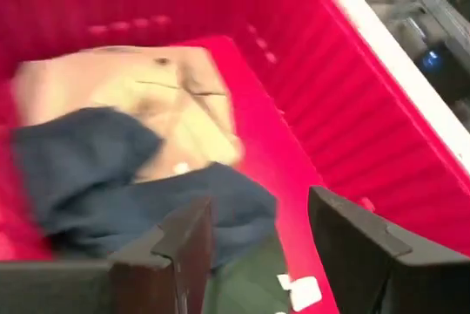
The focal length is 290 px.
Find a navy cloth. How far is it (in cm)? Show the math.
Location: (82, 153)
Edges: (23, 177), (272, 195)
Span in the image = √((272 − 23)² + (195 − 177)²) = 250 px
True span ≈ 26.1 cm
Depth = focal length × true span ÷ span in the image = 290 × 26.1 ÷ 250 = 30.3 cm
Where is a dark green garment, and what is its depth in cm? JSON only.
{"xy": [245, 291], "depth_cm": 33.2}
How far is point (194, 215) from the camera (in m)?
0.08
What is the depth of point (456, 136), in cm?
79.9
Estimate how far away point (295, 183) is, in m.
0.47
